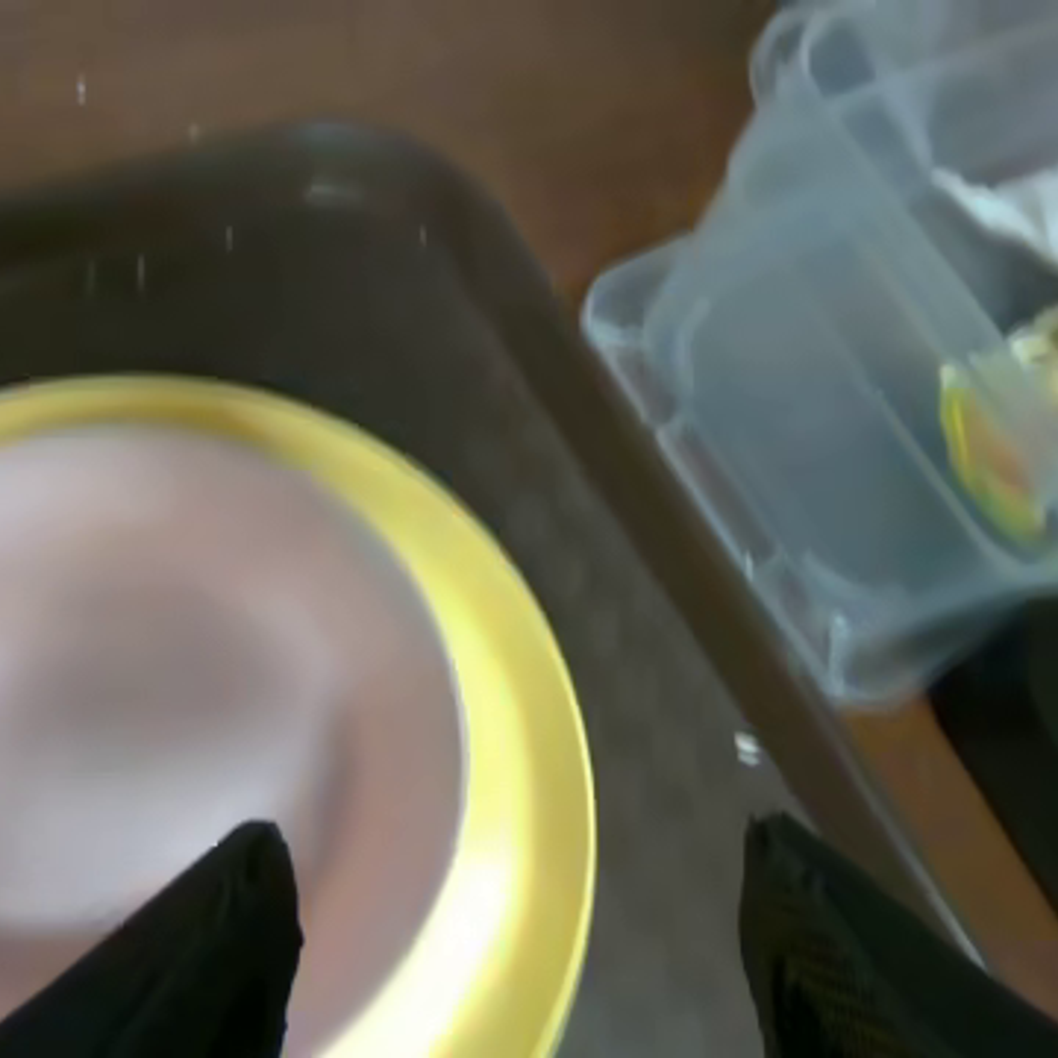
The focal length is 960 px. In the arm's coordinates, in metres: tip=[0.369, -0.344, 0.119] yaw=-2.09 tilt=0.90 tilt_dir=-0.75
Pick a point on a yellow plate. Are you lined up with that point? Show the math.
Yellow plate: pixel (89, 706)
Going straight down, the gripper lands at: (344, 905)
Error right in the picture ≈ -0.058 m
Error up in the picture ≈ 0.038 m
Picture right, in the arm's axes = (cos(yaw), sin(yaw)) = (cos(-2.09), sin(-2.09)) = (-0.496, -0.868)
Picture up, in the arm's axes = (-sin(yaw), cos(yaw)) = (0.868, -0.496)
Move = error right × picture right + error up × picture up = -0.058 × (-0.496, -0.868) + 0.038 × (0.868, -0.496) = (0.062, 0.031) m
New position = tip + move = (0.369, -0.344) + (0.062, 0.031) = (0.431, -0.313) m
Length of the move = √(0.062² + 0.031²) = 0.069 m
Lined up (within 0.02 m)? 0.069 ≥ 0.02, so no
